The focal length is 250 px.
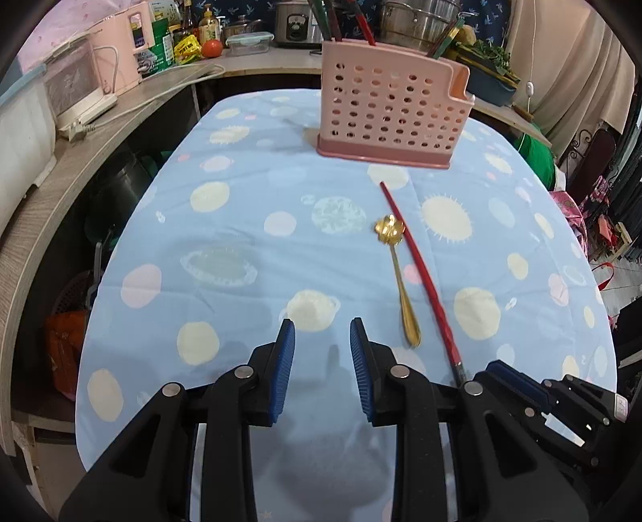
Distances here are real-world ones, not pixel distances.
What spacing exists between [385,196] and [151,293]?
0.811 ft

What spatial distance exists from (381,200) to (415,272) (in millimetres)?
87

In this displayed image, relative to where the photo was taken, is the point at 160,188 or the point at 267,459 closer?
the point at 267,459

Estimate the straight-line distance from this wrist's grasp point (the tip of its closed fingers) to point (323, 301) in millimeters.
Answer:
54

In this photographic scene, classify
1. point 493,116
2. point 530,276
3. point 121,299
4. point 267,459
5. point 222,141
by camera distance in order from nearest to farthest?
point 267,459, point 121,299, point 530,276, point 222,141, point 493,116

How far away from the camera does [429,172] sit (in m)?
0.280

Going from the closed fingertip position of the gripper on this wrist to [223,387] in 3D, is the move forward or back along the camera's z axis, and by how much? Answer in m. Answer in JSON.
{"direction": "back", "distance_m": 0.062}

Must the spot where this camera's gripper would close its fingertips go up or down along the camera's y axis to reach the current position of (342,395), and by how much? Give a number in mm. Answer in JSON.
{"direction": "down", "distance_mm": 55}

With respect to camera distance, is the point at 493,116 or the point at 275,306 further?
the point at 493,116

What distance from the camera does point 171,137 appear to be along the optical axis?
529 mm

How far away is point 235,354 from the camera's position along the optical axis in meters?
0.157

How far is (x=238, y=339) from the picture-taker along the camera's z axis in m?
0.163

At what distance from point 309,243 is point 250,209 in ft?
0.234

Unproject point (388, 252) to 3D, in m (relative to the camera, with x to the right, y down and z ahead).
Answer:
(0.058, -0.007, 0.212)

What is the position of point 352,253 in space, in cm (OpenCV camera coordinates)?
(2.6, -0.6, 20.9)

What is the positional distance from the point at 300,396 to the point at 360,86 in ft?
0.924

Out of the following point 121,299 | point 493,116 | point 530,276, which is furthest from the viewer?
point 493,116

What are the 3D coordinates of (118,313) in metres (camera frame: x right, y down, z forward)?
(-0.181, 0.047, 0.161)

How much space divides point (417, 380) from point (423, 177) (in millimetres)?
264

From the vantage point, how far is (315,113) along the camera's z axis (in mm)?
360

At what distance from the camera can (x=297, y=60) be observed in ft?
1.606

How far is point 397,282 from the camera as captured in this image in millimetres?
196

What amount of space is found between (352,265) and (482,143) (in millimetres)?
407

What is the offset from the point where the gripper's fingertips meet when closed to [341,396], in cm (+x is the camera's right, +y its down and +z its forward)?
(1.3, 5.6, 1.6)

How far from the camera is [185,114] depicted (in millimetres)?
492

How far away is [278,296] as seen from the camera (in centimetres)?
18.4
